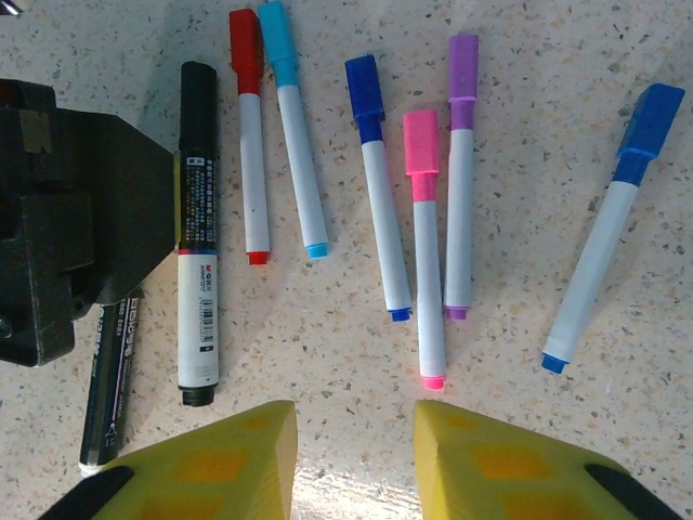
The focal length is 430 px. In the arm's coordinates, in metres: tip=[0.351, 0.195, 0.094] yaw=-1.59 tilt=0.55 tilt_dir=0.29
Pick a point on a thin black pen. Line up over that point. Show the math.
Thin black pen: at (108, 390)
Where the gripper would land: (390, 361)
Gap right in the picture ≈ -0.124 m
Gap up in the picture ≈ -0.015 m
Picture right, in the arm's axes = (cos(yaw), sin(yaw)) = (cos(-1.59), sin(-1.59)) = (-0.019, -1.000)
Picture up, in the arm's axes = (-sin(yaw), cos(yaw)) = (1.000, -0.019)
Move = gap right · picture right + gap up · picture up = -0.124 · (-0.019, -1.000) + (-0.015) · (1.000, -0.019) = (-0.013, 0.124) m
Target = tip + move = (0.351, 0.195) + (-0.013, 0.124) = (0.338, 0.319) m
Distance to move = √((-0.013)² + 0.124²) = 0.125 m
Lined up before the move (within 0.02 m)? 0.125 ≥ 0.02, so no
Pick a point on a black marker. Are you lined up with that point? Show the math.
Black marker: at (199, 217)
Where the gripper would land: (390, 361)
Gap right in the picture ≈ -0.077 m
Gap up in the picture ≈ 0.060 m
Picture right, in the arm's axes = (cos(yaw), sin(yaw)) = (cos(-1.59), sin(-1.59)) = (-0.019, -1.000)
Picture up, in the arm's axes = (-sin(yaw), cos(yaw)) = (1.000, -0.019)
Move = gap right · picture right + gap up · picture up = -0.077 · (-0.019, -1.000) + 0.060 · (1.000, -0.019) = (0.061, 0.076) m
Target = tip + move = (0.351, 0.195) + (0.061, 0.076) = (0.412, 0.271) m
Distance to move = √(0.061² + 0.076²) = 0.097 m
Lined up (within 0.02 m)? 0.097 ≥ 0.02, so no
